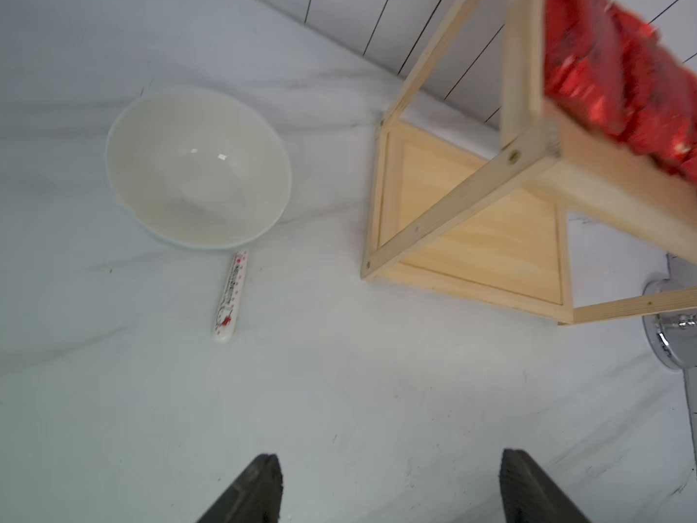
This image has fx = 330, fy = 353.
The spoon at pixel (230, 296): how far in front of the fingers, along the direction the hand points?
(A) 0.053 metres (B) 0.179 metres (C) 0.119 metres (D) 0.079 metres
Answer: B
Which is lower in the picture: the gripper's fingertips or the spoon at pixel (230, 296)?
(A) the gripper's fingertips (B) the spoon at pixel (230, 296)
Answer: A
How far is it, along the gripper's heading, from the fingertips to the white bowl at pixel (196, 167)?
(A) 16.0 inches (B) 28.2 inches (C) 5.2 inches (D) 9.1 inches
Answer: D
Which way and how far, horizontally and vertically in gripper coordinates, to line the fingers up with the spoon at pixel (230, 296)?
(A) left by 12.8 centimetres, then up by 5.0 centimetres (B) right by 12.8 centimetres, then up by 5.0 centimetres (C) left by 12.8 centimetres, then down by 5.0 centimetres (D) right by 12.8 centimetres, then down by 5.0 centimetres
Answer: C
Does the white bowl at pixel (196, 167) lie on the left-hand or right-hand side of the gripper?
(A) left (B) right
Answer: A
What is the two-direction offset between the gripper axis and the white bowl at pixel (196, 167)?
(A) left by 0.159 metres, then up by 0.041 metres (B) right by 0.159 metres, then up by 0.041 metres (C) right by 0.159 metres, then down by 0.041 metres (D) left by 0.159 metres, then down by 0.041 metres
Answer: A
